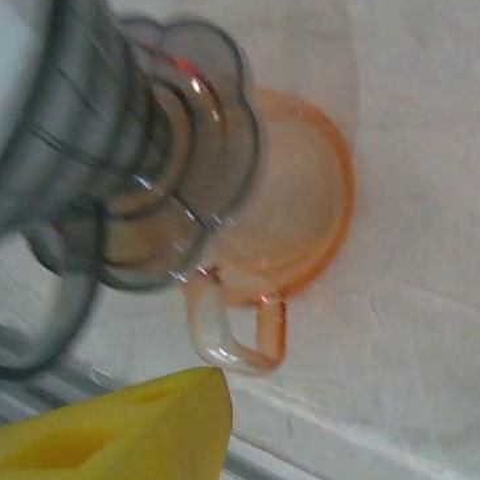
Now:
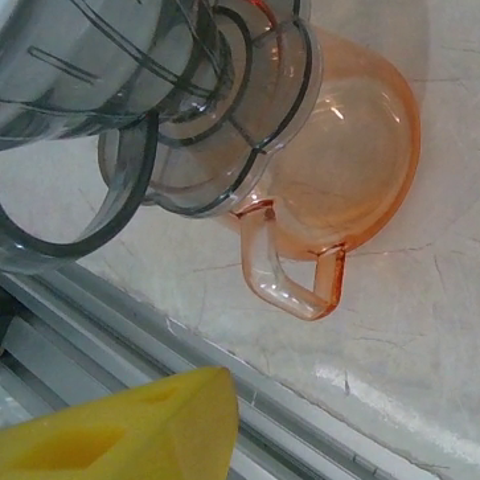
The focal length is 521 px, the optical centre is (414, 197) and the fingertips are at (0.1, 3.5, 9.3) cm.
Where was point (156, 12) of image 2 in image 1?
[113, 120]
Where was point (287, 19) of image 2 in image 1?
[230, 95]
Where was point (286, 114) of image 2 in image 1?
[235, 191]
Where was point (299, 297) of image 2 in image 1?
[247, 359]
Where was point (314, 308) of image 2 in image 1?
[261, 367]
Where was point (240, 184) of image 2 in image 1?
[190, 261]
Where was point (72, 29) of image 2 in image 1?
[40, 162]
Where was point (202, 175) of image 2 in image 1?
[147, 250]
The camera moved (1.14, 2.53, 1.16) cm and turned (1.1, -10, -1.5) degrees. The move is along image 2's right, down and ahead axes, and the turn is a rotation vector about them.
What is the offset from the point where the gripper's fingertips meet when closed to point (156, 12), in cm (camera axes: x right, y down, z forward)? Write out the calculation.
Match in image 1: (113, 120)
Lens distortion: small
Corrected for the turn = (113, 120) rotated by (-1.1, 10, 1.5) degrees = (227, 130)
Shift in y = 130 - 12 = 118 px
Pixels from centre = 130 - 197 = -67 px
Depth = (focal length * move down - pixels from centre * move ahead) / shift = (521 * 2.53 - (-67) * 1.16) / 118 = (1318.13 - (-77.72)) / 118 = 1395.85 / 118 = 11.8 cm
Right of the camera = (x - centre x) * depth / focal length = (156 - 414) * 11.8 / 521 = -5.8 cm
Down from the camera = (y - centre y) * depth / focal length = (12 - 197) * 11.8 / 521 = -4.2 cm
From the fingertips = (right, down, depth) - fingertips = (-5.8, -4.2, 11.8) - (0.1, 3.5, 9.3) = (-5.9, -7.7, 2.5) cm
Between the fingers? no
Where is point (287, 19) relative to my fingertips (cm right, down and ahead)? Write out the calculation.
Match in image 1: (230, 95)
Lens distortion: small
Corrected for the turn = (230, 95) rotated by (-1.1, 10, 1.5) degrees = (330, 106)
Shift in y = 106 - 19 = 87 px
Pixels from centre = 106 - 197 = -91 px
Depth = (focal length * move down - pixels from centre * move ahead) / shift = (521 * 2.53 - (-91) * 1.16) / 87 = (1318.13 - (-105.56)) / 87 = 1423.69 / 87 = 16.4 cm
Right of the camera = (x - centre x) * depth / focal length = (287 - 414) * 16.4 / 521 = -4.0 cm
Down from the camera = (y - centre y) * depth / focal length = (19 - 197) * 16.4 / 521 = -5.6 cm
From the fingertips = (right, down, depth) - fingertips = (-4.0, -5.6, 16.4) - (0.1, 3.5, 9.3) = (-4.1, -9.1, 7.1) cm
Between the fingers? no
